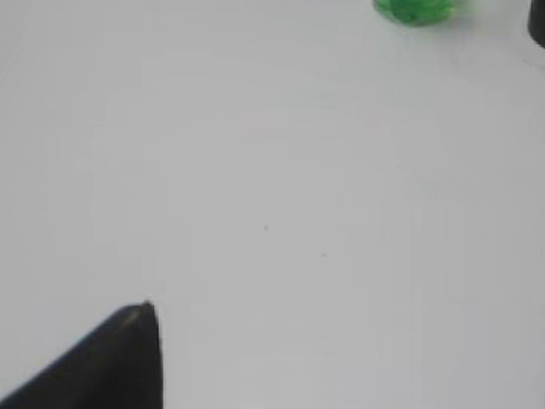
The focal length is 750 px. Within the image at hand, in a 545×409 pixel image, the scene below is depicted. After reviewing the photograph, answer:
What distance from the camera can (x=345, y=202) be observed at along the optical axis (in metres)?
0.436

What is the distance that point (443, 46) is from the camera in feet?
1.716

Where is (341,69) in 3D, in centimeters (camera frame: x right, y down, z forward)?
(4.7, -9.4, 51.2)

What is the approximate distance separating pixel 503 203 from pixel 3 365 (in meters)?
0.278

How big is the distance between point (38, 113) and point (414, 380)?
0.963ft

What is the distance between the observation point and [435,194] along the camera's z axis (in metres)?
0.435

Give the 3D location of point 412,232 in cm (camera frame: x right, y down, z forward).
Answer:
(7.9, 1.6, 41.8)

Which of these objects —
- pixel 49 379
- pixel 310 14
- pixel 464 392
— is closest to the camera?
pixel 49 379

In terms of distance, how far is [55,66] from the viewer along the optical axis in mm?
526

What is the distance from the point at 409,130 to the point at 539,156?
0.269 feet

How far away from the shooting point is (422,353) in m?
0.371

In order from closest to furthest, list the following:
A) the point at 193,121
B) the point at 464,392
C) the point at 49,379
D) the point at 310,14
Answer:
the point at 49,379 → the point at 464,392 → the point at 193,121 → the point at 310,14

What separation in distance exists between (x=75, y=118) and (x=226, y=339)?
0.194 meters

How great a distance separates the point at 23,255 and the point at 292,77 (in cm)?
20.5

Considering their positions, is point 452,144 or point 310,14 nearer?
point 452,144

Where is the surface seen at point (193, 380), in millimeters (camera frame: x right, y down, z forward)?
(-37, 84, 372)

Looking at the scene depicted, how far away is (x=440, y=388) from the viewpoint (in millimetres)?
359

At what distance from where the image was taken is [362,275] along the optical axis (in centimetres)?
40.2

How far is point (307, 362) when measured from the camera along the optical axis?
37.3 cm

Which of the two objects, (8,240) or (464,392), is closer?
(464,392)

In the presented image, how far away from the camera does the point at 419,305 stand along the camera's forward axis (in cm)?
38.8

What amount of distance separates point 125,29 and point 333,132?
18.2 cm

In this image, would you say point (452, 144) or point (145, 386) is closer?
point (145, 386)
